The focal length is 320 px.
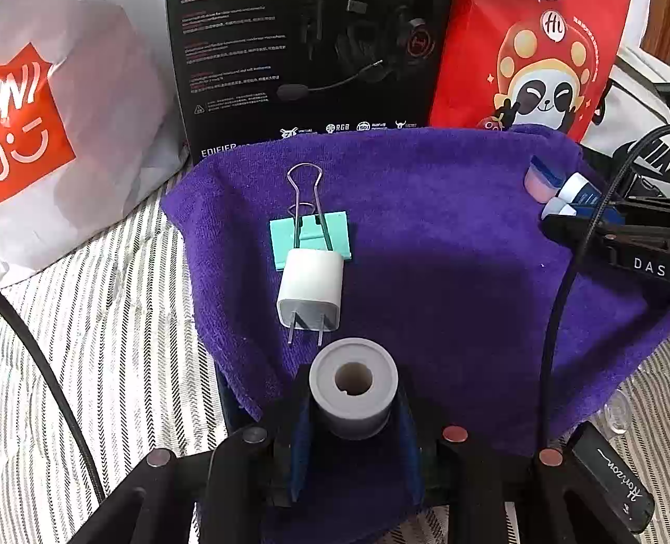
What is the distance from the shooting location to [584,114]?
0.26 metres

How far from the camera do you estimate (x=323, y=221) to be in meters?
0.17

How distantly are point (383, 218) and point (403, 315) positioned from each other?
70 mm

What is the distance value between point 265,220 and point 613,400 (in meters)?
0.24

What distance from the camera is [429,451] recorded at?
7.0 centimetres

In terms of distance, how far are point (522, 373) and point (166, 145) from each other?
0.928ft

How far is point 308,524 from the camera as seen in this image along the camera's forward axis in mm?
91

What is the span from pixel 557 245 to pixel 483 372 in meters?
0.13

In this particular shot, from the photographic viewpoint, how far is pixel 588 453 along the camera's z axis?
3.59 inches

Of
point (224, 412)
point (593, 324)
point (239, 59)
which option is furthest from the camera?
point (239, 59)

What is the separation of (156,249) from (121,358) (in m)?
0.08

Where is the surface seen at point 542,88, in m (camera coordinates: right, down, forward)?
(0.194, -0.181, 0.223)

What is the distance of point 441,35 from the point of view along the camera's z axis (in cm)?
19.5

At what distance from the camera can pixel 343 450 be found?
11.3 cm

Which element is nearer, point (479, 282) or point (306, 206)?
point (479, 282)

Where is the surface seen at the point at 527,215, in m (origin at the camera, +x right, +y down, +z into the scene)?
(0.147, -0.046, 0.212)

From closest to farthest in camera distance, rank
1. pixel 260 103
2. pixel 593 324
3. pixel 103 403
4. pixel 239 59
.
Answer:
pixel 103 403
pixel 593 324
pixel 239 59
pixel 260 103

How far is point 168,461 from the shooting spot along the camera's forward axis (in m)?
0.06

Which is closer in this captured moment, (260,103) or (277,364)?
(277,364)

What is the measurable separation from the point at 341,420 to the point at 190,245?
10.8 centimetres

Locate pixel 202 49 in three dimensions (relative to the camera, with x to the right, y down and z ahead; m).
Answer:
(-0.090, -0.150, 0.164)

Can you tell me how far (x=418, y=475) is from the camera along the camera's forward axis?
0.215ft

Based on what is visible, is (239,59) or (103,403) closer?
(103,403)
